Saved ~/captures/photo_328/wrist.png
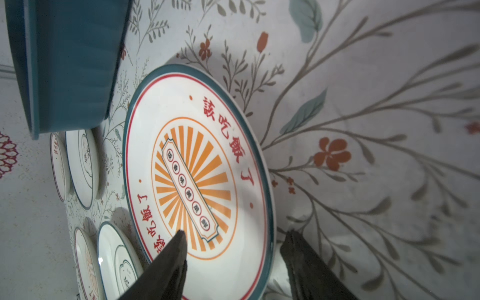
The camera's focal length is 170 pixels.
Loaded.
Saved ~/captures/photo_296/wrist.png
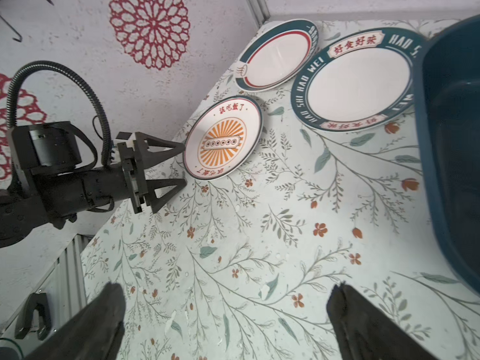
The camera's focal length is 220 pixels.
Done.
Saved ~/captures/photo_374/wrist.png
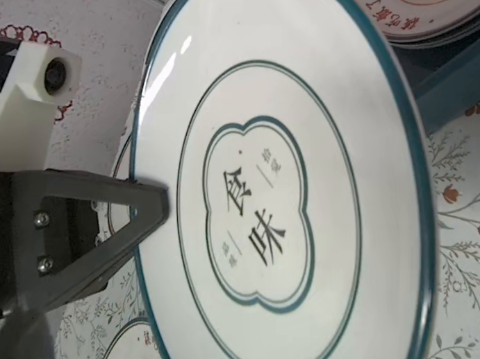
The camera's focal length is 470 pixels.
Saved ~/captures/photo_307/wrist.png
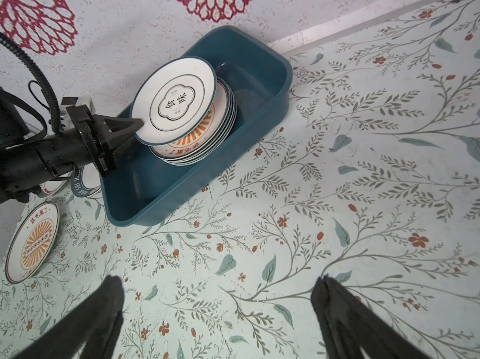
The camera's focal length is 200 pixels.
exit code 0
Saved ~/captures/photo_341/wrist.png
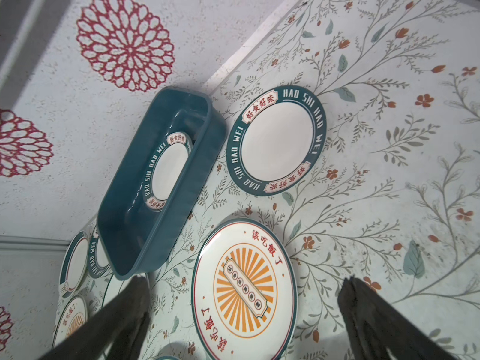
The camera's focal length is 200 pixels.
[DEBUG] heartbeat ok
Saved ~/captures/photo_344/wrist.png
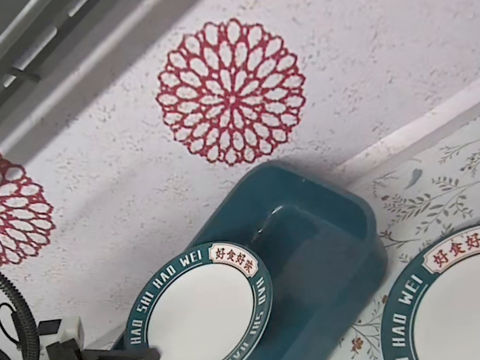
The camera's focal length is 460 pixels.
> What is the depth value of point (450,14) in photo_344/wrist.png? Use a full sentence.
The distance from the camera to point (450,14) in photo_344/wrist.png comes out to 0.498m.
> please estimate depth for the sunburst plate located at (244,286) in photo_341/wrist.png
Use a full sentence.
Looking through the camera, the sunburst plate located at (244,286) in photo_341/wrist.png is about 0.291m away.
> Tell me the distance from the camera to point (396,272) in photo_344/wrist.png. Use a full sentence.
Looking through the camera, point (396,272) in photo_344/wrist.png is about 0.452m away.
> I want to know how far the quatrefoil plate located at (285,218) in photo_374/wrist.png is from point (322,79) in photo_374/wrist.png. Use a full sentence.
Measured in 3D, the distance from the quatrefoil plate located at (285,218) in photo_374/wrist.png to point (322,79) in photo_374/wrist.png is 0.054m.
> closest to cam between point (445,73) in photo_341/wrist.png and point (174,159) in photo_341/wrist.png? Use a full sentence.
Between point (445,73) in photo_341/wrist.png and point (174,159) in photo_341/wrist.png, the one more in the foreground is point (445,73) in photo_341/wrist.png.
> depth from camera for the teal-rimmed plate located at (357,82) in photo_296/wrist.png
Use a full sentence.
The camera is separated from the teal-rimmed plate located at (357,82) in photo_296/wrist.png by 0.333m.
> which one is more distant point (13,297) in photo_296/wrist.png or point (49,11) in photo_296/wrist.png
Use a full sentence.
Out of point (13,297) in photo_296/wrist.png and point (49,11) in photo_296/wrist.png, the one further from the camera is point (13,297) in photo_296/wrist.png.
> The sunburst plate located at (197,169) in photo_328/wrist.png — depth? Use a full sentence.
The camera sees the sunburst plate located at (197,169) in photo_328/wrist.png at a depth of 0.133m.
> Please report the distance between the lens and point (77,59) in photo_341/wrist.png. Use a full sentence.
The estimated depth of point (77,59) in photo_341/wrist.png from the camera is 0.404m.
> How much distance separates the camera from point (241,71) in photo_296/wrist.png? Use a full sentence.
In camera coordinates, point (241,71) in photo_296/wrist.png has a depth of 0.476m.
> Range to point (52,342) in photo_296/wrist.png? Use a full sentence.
The camera is separated from point (52,342) in photo_296/wrist.png by 0.061m.
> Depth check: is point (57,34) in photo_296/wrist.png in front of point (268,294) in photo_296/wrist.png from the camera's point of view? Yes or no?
No
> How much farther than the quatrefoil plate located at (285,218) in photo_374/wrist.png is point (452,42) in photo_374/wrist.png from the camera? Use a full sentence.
From the viewpoint, point (452,42) in photo_374/wrist.png is farther than the quatrefoil plate located at (285,218) in photo_374/wrist.png by approximately 0.141m.
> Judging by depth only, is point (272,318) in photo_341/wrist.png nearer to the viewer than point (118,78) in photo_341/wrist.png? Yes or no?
Yes
